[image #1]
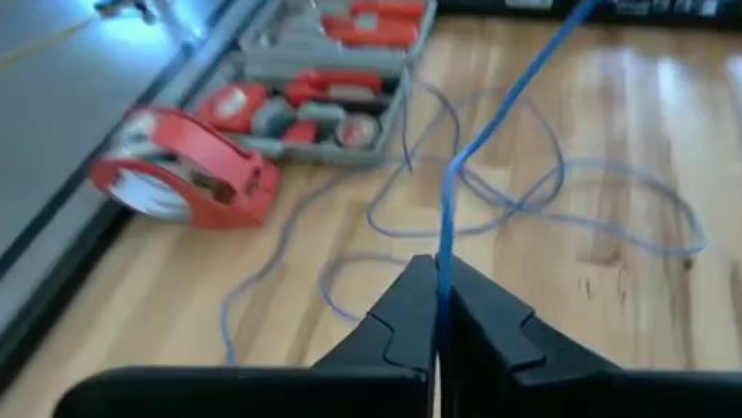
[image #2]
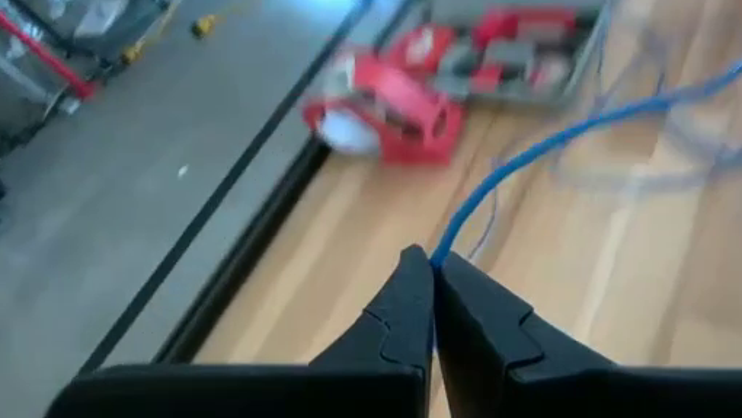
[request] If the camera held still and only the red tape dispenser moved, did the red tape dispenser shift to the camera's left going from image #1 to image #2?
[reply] no
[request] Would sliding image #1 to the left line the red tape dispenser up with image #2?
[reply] no
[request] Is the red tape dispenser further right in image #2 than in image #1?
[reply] yes
